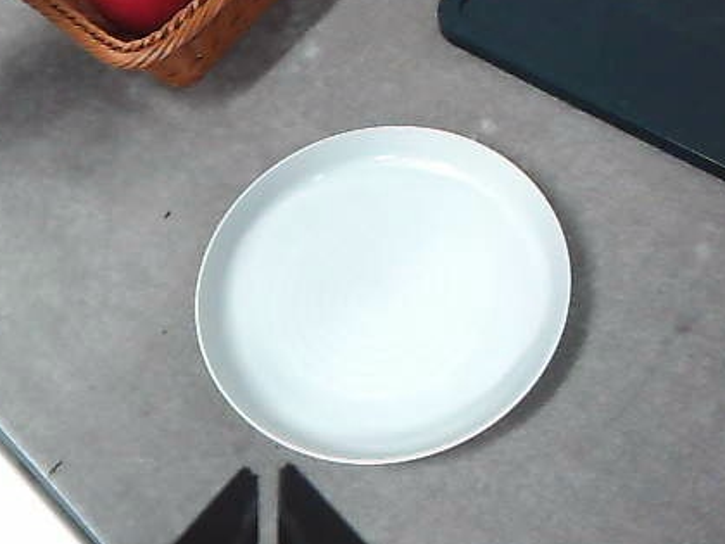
### What's the along-axis gap between the gripper tips and the round white plate at (385, 280)? Answer in a sentence.
Only counting the approach direction, the round white plate at (385, 280) is forward of the fingertip plane by 27.3 cm.

### Which side of the fingers is the round white plate at (385, 280) on, and how far over? Answer in a sentence.
Centering the tool tip on the round white plate at (385, 280) calls for a sideways translation of 6.2 cm right.

